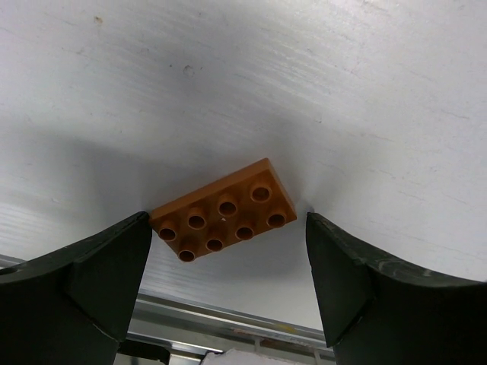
[request] Does the brown-orange studded brick at column 247, row 203 fit in 5.9 cm of space side to side? Write 1 for yes and 0 for no.
[reply] 1
[request] how long is the thing, the brown-orange studded brick at column 247, row 203
Tell me briefly.
[reply] 6.1 cm.
